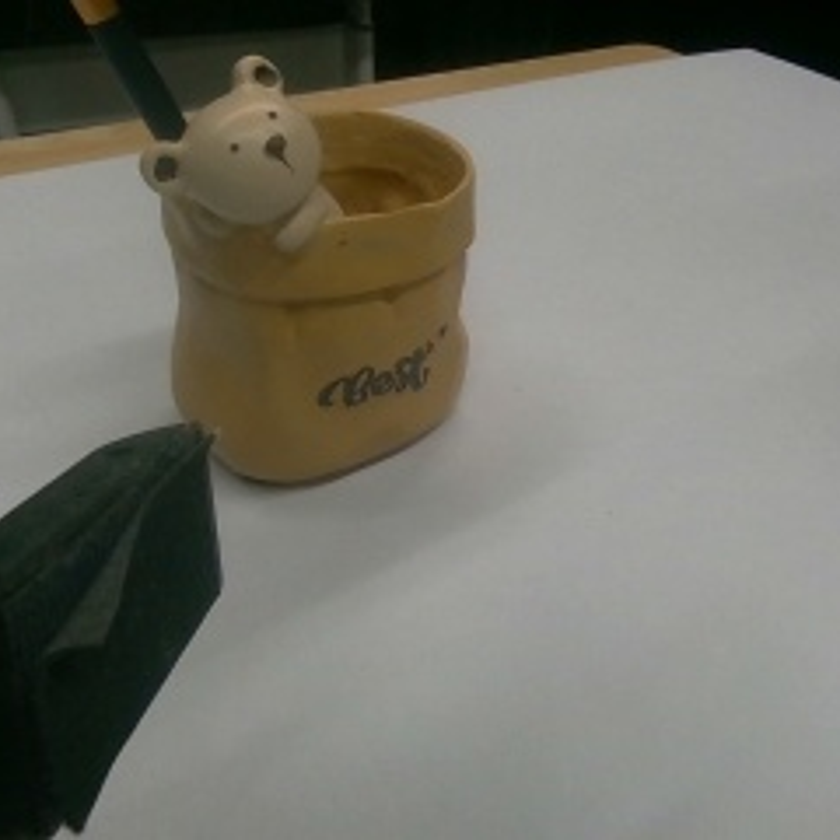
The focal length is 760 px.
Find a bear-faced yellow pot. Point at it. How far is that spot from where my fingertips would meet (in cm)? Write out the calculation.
Where the fingertips would meet: at (552, 470), depth ≈ 11.4 cm
Bear-faced yellow pot: at (323, 295), depth ≈ 17.4 cm
Forward = object depth − fingertip depth = 17.4 − 11.4 = 6.0 cm
Right of the fingertips ≈ -4.7 cm
Down from the fingertips ≈ -3.6 cm
Straight-line distance = √(forward² + right² + down²) = √(6.0² + (-4.7)² + (-3.6)²) = 8.4 cm
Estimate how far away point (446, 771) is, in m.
0.155
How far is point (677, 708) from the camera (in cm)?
17.0
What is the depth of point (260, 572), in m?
0.189
